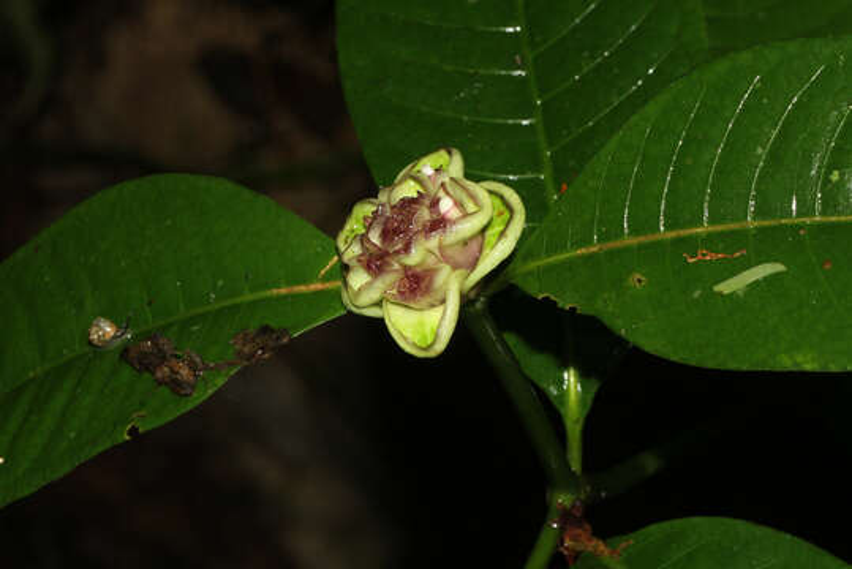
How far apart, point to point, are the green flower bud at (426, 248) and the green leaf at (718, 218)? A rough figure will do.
41 millimetres
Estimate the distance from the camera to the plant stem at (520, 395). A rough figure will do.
204 millimetres
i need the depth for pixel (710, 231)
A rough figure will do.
190 millimetres
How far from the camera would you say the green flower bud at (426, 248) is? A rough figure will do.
189 millimetres
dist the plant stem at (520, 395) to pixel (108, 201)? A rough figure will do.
76 millimetres
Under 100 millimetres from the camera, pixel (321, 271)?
No
